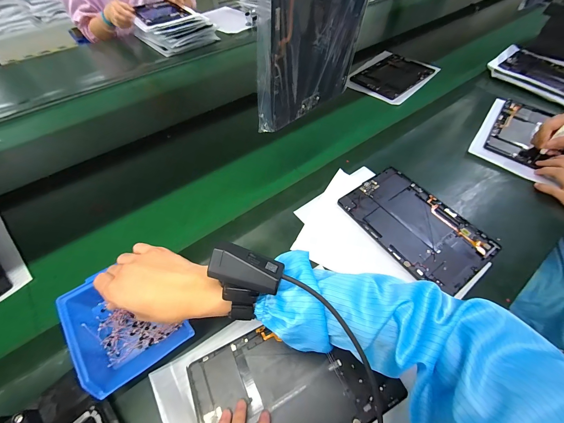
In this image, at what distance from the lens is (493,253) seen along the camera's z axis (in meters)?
0.422

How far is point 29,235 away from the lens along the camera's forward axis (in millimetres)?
459

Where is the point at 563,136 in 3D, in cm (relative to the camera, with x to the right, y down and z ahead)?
(57.2, -15.3, 52.2)

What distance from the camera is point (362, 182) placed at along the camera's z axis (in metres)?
0.515

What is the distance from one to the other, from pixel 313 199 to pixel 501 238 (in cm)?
32.2

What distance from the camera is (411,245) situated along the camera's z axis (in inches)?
17.34

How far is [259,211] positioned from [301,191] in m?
0.095

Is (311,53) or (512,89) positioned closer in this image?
(311,53)

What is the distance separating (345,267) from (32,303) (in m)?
0.487

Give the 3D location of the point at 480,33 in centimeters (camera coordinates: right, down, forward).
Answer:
(83.2, -74.7, 107.8)

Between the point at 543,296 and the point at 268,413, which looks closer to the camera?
the point at 268,413

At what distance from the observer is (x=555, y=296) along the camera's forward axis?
559mm

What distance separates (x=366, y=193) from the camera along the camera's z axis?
1.642 feet

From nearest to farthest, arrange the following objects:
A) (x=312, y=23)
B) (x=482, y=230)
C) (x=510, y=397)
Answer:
1. (x=510, y=397)
2. (x=312, y=23)
3. (x=482, y=230)

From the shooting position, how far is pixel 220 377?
33.0 cm

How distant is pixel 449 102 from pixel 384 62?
278 mm

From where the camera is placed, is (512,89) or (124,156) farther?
(512,89)

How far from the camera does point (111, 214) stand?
539mm

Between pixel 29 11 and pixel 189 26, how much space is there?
1.373 meters

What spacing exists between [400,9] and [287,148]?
1.305m

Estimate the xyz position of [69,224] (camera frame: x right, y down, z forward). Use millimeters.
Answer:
(-414, 25, 500)

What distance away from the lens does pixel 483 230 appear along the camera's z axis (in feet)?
1.464

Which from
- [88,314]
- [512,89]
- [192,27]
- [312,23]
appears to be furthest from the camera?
[192,27]
